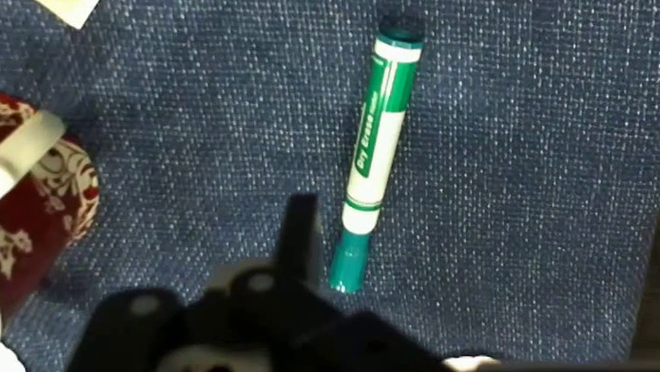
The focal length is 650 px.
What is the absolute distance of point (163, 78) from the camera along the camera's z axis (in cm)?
29.5

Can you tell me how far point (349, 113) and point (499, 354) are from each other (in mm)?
170

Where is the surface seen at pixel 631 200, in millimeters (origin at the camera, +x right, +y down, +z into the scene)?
(149, 7, 315)

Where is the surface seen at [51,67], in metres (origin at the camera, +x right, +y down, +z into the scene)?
(-0.123, -0.053, 0.296)

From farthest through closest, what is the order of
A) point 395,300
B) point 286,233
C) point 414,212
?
point 395,300 > point 414,212 > point 286,233

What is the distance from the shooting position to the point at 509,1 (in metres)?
0.270

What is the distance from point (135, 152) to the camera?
315 mm

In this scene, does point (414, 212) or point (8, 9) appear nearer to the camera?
point (8, 9)

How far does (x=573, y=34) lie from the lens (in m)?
0.275

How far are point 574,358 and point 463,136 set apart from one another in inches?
6.21

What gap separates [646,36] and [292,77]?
0.512ft

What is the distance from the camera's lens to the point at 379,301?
352 millimetres

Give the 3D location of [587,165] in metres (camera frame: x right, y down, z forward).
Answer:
(0.124, -0.010, 0.307)

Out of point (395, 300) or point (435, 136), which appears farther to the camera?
point (395, 300)

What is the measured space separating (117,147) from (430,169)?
0.148 meters

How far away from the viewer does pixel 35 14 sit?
284mm

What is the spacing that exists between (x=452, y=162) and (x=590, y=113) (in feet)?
0.221

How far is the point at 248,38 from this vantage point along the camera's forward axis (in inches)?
11.15

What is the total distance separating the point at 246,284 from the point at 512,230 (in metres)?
0.237

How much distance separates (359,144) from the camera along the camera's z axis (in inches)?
11.53

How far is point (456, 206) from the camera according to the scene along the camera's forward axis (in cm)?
32.3

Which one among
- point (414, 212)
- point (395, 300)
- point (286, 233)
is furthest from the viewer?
point (395, 300)

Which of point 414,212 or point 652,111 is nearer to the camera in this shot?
point 652,111
